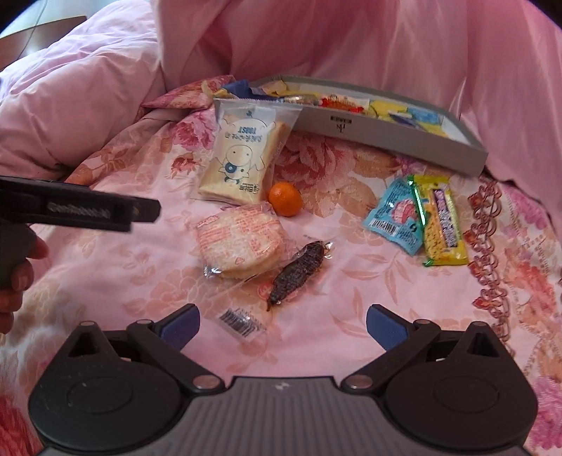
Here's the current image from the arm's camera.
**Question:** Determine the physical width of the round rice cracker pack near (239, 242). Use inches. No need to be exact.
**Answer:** 3 inches

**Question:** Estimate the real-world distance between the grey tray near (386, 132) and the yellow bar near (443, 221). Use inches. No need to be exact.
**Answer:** 4 inches

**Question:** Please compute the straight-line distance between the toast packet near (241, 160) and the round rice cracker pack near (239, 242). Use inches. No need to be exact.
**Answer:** 4 inches

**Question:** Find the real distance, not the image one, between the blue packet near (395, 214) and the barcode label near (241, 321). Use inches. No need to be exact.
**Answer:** 7 inches

